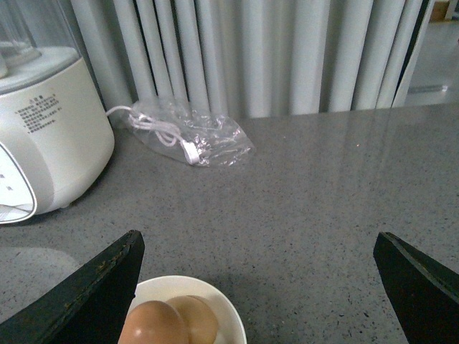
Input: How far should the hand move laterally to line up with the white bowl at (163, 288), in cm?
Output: Around 6.3 cm to the left.
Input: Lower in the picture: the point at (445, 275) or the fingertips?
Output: The point at (445, 275) is lower in the picture.
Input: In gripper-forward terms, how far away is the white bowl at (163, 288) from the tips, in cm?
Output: Roughly 7.8 cm ahead of the tips.
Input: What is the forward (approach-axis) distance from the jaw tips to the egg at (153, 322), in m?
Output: 0.026 m or so.
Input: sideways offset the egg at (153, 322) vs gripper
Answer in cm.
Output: I'd say 5.3 cm to the left.
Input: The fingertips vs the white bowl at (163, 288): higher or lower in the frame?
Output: In the frame, the fingertips appear higher than the white bowl at (163, 288).
